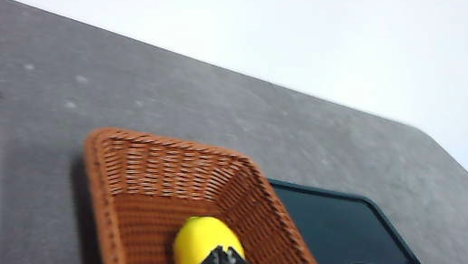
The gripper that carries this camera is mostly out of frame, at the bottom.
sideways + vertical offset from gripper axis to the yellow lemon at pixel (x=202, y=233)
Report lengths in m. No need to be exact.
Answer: 0.02 meters to the left, 0.09 meters down
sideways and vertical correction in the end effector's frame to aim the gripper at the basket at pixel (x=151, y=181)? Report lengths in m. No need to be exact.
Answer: 0.08 meters to the left, 0.08 meters down
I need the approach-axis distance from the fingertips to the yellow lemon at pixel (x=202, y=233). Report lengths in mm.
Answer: 187 millimeters
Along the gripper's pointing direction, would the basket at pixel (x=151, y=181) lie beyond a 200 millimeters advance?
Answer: yes
